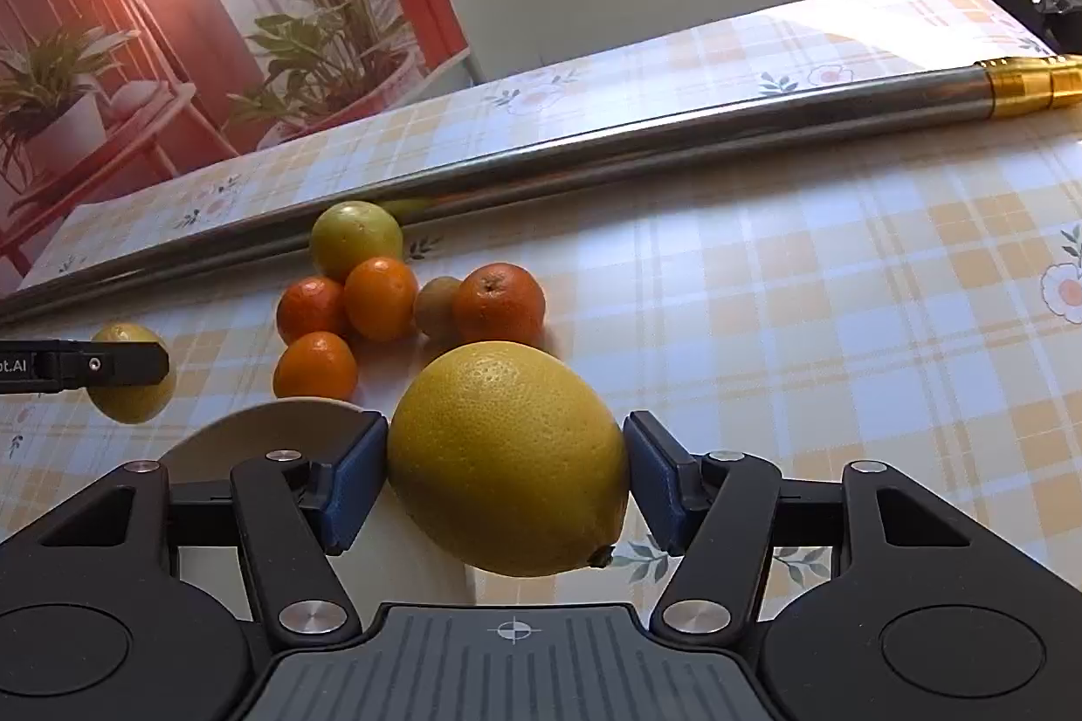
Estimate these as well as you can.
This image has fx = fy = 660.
Is the large yellow lemon's width under 90 mm? (yes/no)
Yes.
What's the camera's distance to the large yellow lemon, in millimetres? No need to be exact.
~111 mm.
